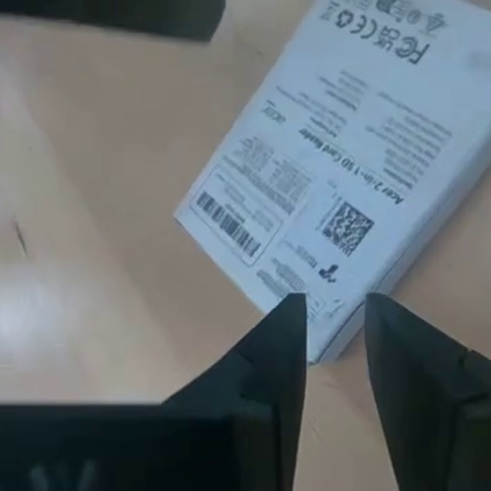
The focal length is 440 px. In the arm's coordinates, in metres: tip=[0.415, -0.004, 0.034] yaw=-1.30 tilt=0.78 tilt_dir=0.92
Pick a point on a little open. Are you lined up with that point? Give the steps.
Little open: at (334, 321)
Going straight down, the gripper lands at: (393, 326)
Offset right in the image ≈ -0.013 m
Offset up in the image ≈ 0.002 m
Image right, in the arm's axes = (cos(yaw), sin(yaw)) = (cos(-1.30), sin(-1.30)) = (0.267, -0.964)
Image up, in the arm's axes = (-sin(yaw), cos(yaw)) = (0.964, 0.267)
Move = offset right · image right + offset up · image up = -0.013 · (0.267, -0.964) + 0.002 · (0.964, 0.267) = (-0.002, 0.013) m
Target = tip + move = (0.415, -0.004) + (-0.002, 0.013) = (0.413, 0.009) m
Distance to move = √((-0.002)² + 0.013²) = 0.013 m
Lined up (within 0.02 m)? 0.013 < 0.02, so yes
